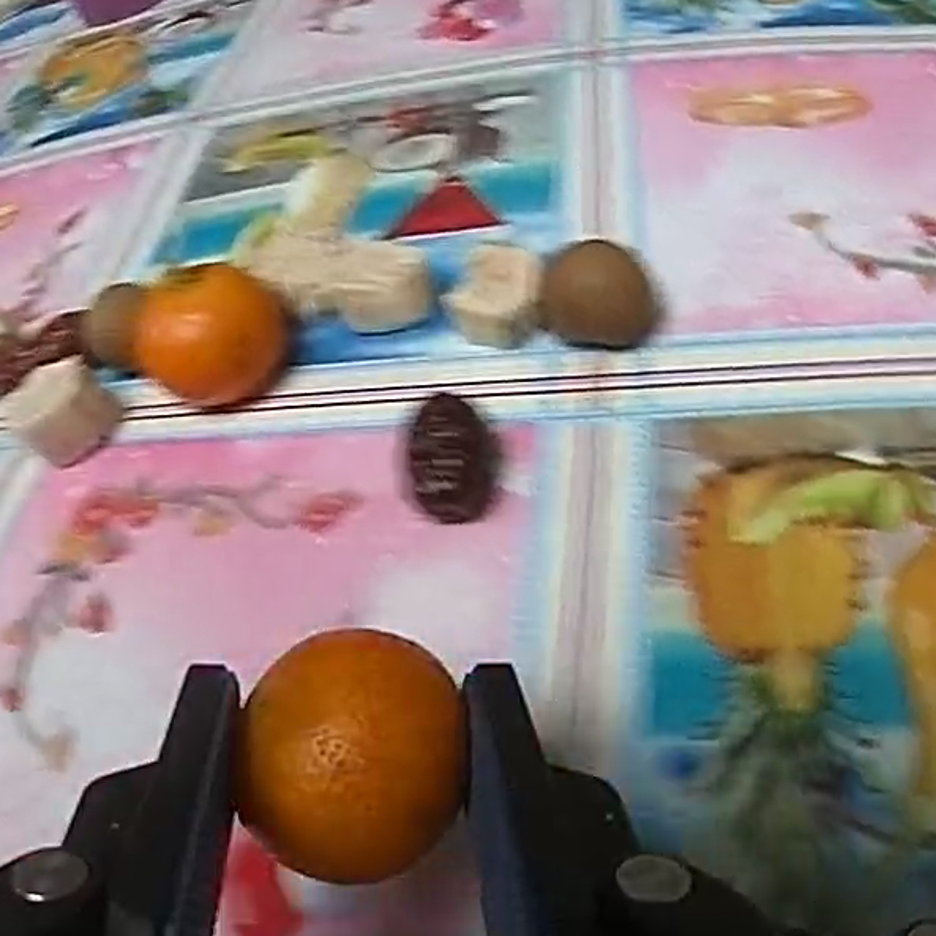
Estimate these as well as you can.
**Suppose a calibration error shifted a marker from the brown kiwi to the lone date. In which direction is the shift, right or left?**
left

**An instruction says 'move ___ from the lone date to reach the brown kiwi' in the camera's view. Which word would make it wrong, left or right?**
left

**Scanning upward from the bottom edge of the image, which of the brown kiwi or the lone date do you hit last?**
the brown kiwi

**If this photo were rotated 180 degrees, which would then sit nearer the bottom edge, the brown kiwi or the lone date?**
the brown kiwi

